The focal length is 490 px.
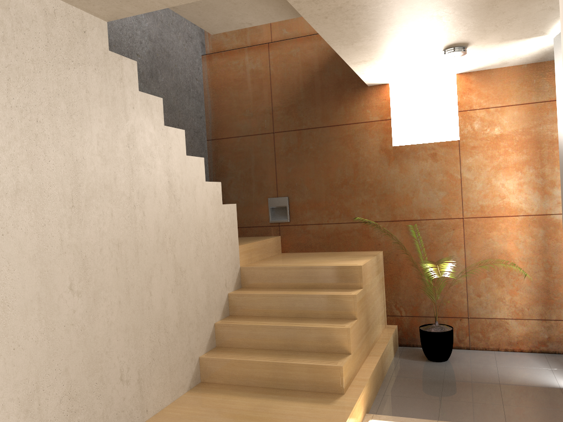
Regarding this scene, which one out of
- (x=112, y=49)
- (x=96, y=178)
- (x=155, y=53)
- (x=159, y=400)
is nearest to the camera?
(x=96, y=178)

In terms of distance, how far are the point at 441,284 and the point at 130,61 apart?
117 inches

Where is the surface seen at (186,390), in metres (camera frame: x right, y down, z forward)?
(-0.64, 1.22, 3.33)

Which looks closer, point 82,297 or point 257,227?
point 82,297

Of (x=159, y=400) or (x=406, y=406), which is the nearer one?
(x=159, y=400)

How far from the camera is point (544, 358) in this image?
4164 mm

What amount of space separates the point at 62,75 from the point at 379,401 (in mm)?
2897

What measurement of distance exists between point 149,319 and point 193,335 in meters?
0.54

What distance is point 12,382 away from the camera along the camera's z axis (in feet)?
6.87

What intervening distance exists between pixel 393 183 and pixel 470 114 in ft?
2.98

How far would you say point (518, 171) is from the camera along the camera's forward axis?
14.1 ft

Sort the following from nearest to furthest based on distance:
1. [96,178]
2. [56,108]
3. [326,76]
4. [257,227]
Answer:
[56,108]
[96,178]
[326,76]
[257,227]

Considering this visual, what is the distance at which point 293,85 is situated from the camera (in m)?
5.02

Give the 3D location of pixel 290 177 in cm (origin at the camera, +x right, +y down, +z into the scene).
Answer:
(9, -35, 507)

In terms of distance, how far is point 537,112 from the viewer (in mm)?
4240

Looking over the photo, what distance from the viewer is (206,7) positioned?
11.1 ft

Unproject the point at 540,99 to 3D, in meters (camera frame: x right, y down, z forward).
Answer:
(2.23, -0.96, 4.23)

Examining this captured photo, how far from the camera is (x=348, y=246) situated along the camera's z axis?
4877 mm

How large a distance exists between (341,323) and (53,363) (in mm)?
1926

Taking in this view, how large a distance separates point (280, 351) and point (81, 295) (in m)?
1.56

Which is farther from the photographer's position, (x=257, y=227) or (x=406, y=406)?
(x=257, y=227)

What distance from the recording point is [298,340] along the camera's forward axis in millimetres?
3499

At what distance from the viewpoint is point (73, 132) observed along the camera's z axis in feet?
8.17
